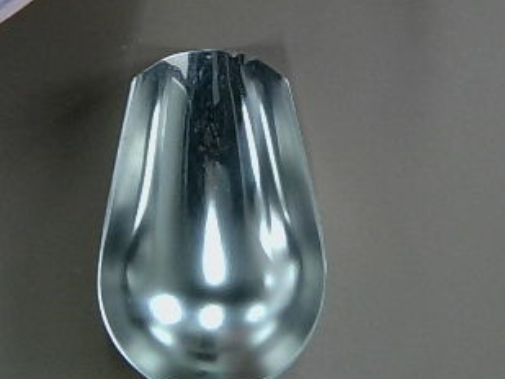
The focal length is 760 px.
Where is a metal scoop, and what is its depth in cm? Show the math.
Location: (213, 263)
Endpoints: (100, 255), (323, 285)
Size in the image = sqrt((323 - 100)^2 + (285 - 255)^2) = 225 px
Actual size: about 9.7 cm
Depth = focal length * actual size / size in the image = 760 * 9.7 / 225 = 32.8 cm
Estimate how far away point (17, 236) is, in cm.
35.6
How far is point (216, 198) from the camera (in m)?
0.331
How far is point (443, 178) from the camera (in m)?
0.365
